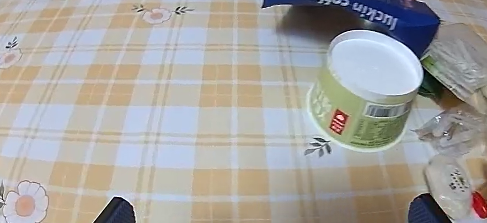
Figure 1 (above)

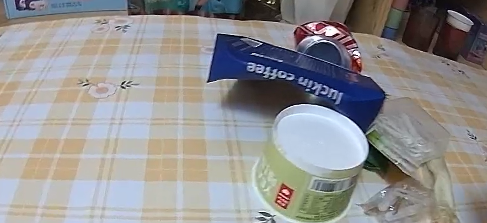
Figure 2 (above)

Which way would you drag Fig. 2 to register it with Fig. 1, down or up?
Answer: Up.
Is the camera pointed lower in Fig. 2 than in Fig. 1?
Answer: No.
